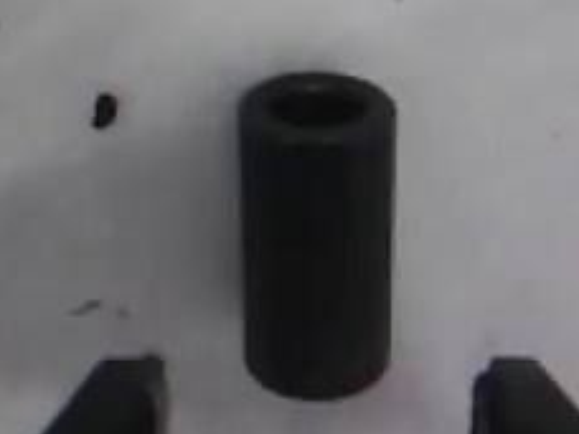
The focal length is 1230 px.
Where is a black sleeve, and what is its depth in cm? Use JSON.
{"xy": [321, 232], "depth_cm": 14.4}
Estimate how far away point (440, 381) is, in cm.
10.5
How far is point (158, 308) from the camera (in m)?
0.16
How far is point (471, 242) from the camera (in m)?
0.17
